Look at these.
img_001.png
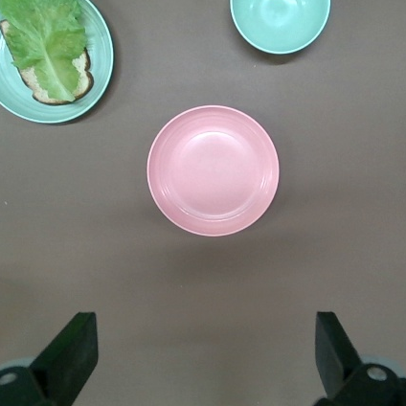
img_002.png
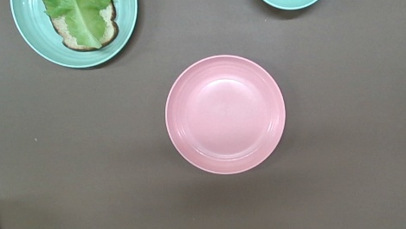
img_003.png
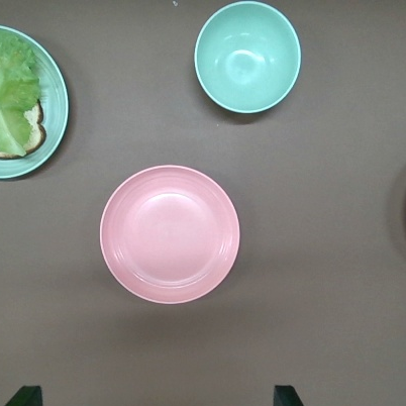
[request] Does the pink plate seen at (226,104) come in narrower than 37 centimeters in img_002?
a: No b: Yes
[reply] b
